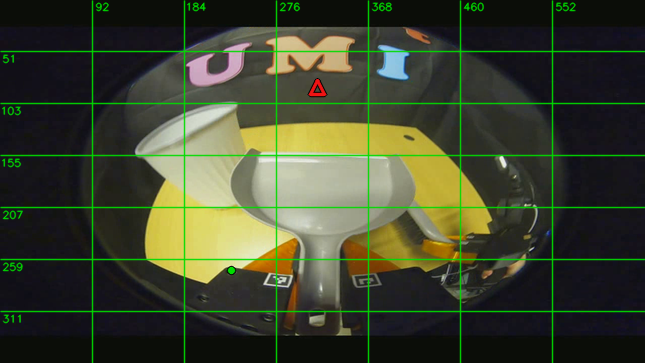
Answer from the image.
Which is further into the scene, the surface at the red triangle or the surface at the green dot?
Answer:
the surface at the red triangle
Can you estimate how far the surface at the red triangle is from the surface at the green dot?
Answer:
approximately 63 centimetres
